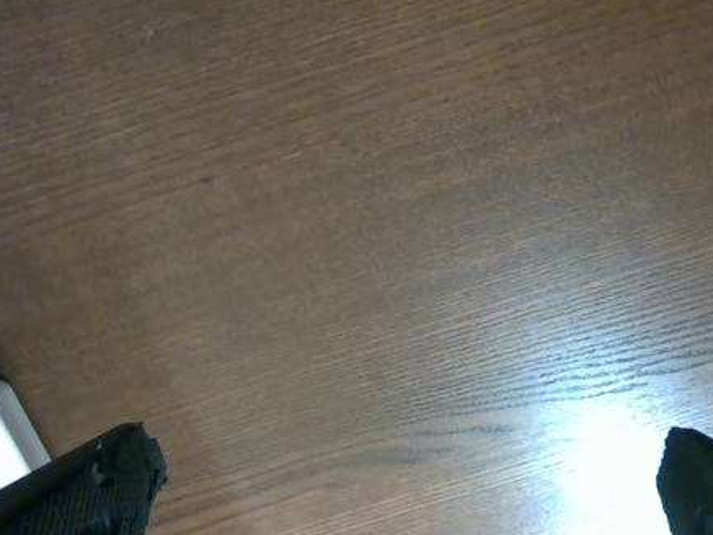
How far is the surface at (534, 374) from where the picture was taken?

~270 mm

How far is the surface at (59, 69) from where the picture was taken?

~240 mm

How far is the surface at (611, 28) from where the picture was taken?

~230 mm

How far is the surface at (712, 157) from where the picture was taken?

~242 mm

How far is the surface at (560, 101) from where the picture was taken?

~238 mm

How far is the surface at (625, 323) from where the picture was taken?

~263 mm

